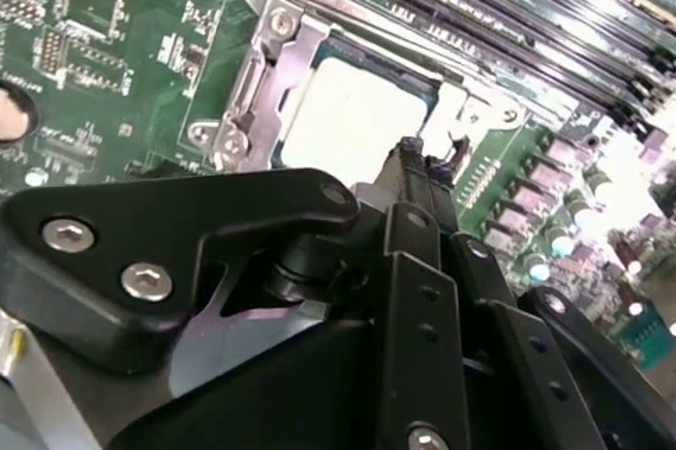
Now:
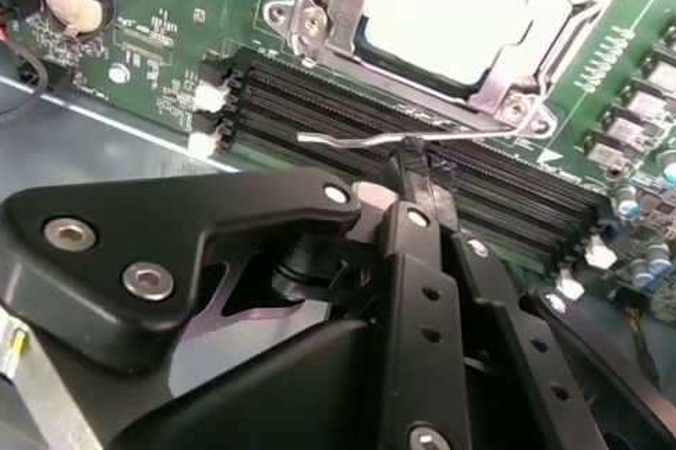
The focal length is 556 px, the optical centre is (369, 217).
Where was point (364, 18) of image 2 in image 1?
[280, 143]
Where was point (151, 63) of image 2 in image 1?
[71, 169]
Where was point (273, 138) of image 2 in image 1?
hidden
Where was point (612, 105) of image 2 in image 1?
[486, 218]
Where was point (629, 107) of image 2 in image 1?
[499, 220]
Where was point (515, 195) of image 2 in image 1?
hidden
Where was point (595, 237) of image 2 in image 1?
hidden
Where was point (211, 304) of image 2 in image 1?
on the gripper
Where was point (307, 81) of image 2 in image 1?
hidden
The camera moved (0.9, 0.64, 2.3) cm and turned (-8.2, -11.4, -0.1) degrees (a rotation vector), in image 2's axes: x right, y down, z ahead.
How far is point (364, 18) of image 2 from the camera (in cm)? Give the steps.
Match in image 1: (280, 143)
Lens distortion: small
Corrected for the turn = (280, 143) rotated by (8.2, 11.4, 0.1) degrees = (391, 61)
Parallax in y = 61 - 18 = 43 px
Pixels from centre = 61 - 217 = -156 px
Depth = (focal length * move down - pixels from centre * move ahead) / parallax = (556 * 0.64 - (-156) * 2.3) / 43 = (355.84 - (-358.8)) / 43 = 714.64 / 43 = 16.6 cm
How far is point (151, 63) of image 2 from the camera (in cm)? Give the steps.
Match in image 1: (71, 169)
Lens distortion: small
Corrected for the turn = (71, 169) rotated by (8.2, 11.4, 0.1) degrees = (197, 94)
Parallax in x = 197 - 151 = 46 px
Pixels from centre = 197 - 369 = -172 px
Depth = (focal length * move right - pixels from centre * move ahead) / parallax = (556 * 0.9 - (-172) * 2.3) / 46 = (500.4 - (-395.6)) / 46 = 896 / 46 = 19.5 cm
